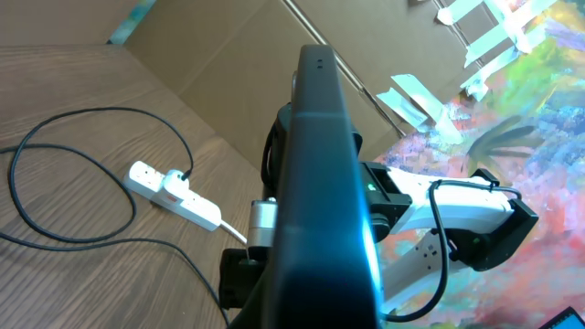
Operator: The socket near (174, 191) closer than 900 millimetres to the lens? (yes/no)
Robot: yes
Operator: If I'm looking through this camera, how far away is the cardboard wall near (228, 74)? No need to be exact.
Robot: 920 millimetres.
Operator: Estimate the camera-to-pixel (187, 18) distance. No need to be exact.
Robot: The depth is 864 millimetres.
